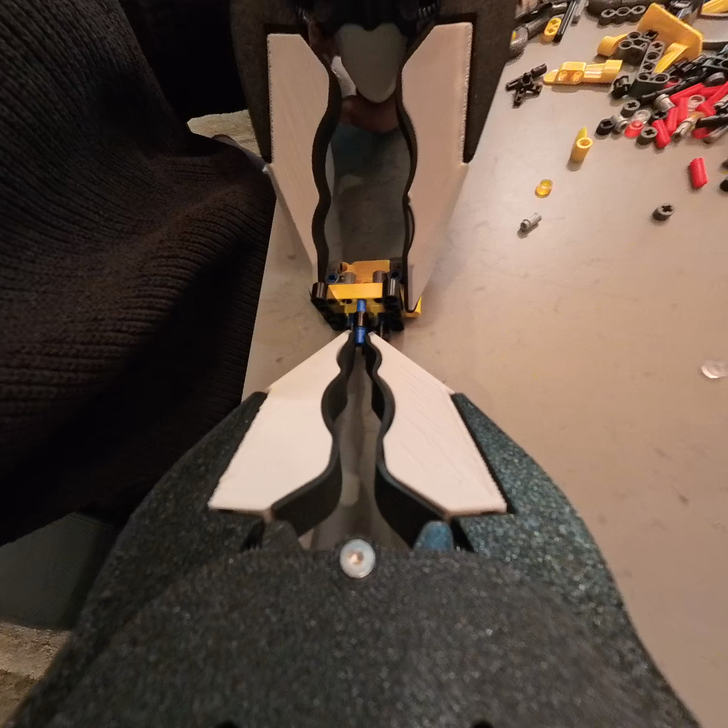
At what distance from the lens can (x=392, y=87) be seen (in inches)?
5.84

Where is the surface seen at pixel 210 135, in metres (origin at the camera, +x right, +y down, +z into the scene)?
(-0.194, -0.290, 0.387)

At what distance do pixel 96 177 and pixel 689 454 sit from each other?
12.62 inches

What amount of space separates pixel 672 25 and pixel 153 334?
336 mm

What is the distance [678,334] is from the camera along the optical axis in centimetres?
13.7

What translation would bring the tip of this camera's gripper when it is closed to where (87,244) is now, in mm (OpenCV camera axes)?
(-146, -49, 8)

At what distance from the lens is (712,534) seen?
0.12 m

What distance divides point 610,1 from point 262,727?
35.3 centimetres

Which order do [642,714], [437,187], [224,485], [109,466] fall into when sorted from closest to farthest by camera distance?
[642,714]
[224,485]
[437,187]
[109,466]

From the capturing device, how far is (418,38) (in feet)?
0.35

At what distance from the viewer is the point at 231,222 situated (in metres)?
0.20

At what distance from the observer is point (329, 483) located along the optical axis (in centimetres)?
7.0

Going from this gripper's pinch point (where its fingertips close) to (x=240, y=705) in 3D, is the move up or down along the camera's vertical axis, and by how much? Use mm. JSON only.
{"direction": "down", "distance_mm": 57}

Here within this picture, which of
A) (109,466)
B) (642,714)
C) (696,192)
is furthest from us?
(109,466)

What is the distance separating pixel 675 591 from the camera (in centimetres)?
11.3

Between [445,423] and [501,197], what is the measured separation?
15.5 cm

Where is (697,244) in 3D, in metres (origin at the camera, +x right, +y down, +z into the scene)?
(0.160, -0.057, 0.147)

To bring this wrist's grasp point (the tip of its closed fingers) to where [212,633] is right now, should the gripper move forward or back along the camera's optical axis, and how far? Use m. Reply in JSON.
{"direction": "back", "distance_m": 0.109}

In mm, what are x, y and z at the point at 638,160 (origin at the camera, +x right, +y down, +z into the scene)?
(148, -110, 165)

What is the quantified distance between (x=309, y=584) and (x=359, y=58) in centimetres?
19.3

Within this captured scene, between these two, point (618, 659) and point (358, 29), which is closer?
point (618, 659)

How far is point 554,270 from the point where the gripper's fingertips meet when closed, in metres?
0.10

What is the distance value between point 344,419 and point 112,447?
0.15 m

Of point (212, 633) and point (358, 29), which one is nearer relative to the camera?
point (212, 633)

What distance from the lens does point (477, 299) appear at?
0.529 ft

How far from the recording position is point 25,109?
0.14 meters

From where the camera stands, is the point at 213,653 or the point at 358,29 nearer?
the point at 213,653
